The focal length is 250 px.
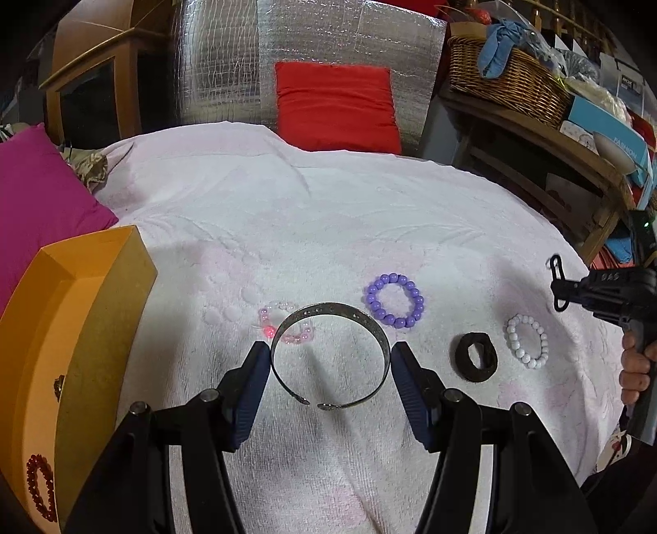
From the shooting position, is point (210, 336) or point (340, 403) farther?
point (210, 336)

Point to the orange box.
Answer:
(82, 296)

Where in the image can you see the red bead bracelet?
(41,487)

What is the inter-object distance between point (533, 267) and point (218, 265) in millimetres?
439

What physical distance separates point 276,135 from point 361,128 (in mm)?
296

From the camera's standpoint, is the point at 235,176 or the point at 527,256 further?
the point at 235,176

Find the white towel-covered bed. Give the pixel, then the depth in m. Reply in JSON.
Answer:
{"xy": [329, 214], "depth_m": 0.325}

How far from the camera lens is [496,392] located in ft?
0.540

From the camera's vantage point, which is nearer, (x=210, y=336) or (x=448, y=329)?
(x=210, y=336)

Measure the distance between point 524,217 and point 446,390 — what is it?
1.945 ft

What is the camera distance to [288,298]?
0.223 metres

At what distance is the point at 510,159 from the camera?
75.8 centimetres

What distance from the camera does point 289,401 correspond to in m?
0.158

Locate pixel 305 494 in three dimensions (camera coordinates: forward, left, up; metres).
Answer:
(0.112, 0.014, -0.128)

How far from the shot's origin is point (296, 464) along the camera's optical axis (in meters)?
0.126

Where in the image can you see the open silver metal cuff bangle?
(329, 357)

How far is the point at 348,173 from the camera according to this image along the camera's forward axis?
17.28 inches

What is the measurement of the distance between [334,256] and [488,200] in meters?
0.432

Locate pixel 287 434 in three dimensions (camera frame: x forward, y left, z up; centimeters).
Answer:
(14.0, 2.6, -9.8)

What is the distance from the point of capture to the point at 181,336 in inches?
7.06

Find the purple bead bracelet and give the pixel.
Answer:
(395,301)

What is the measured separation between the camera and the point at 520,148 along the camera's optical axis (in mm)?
708
